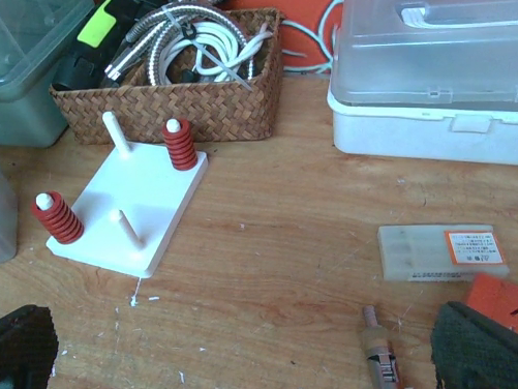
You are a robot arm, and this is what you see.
Question: Would the tool's pointing direction hit within 30mm of the wicker basket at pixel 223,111? Return JSON.
Answer: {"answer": false}

Question: Looking at the gripper, is the red spring at pixel 58,219 off to its left or its right? Return JSON.
Answer: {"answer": "left"}

Question: Along the approach direction, how far must the gripper still advance to reach the red spring at pixel 58,219, in mm? Return JSON.
Answer: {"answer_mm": 249}

